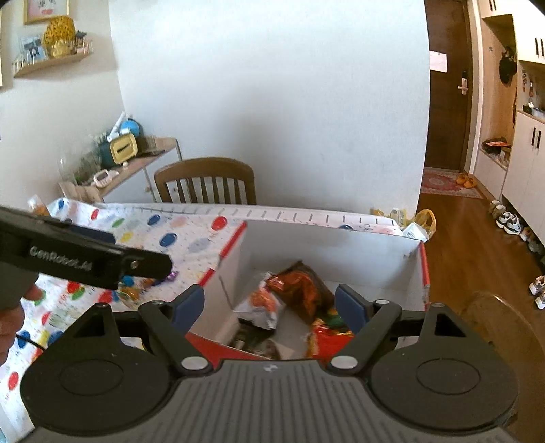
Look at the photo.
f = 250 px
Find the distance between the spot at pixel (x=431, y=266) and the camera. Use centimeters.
133.5 centimeters.
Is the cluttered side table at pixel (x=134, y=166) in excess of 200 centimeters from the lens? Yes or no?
No.
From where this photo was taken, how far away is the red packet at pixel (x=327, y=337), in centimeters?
26.5 centimeters.
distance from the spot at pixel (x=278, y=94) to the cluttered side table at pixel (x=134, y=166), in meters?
0.740 meters.
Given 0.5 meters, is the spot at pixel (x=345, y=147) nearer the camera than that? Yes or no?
No.
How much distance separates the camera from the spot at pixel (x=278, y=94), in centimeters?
103.0 centimeters.
